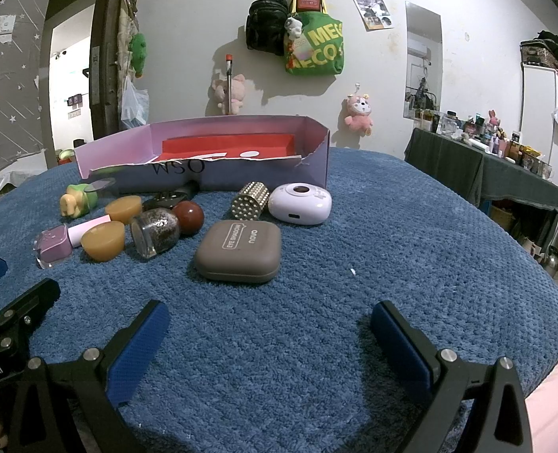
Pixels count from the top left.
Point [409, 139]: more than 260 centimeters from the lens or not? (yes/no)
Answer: No
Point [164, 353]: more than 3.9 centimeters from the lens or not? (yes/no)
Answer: Yes
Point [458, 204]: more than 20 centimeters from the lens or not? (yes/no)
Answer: Yes
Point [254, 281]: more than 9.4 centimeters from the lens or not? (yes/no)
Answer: Yes
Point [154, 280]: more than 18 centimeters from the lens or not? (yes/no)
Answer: No
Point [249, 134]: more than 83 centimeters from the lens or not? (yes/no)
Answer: No
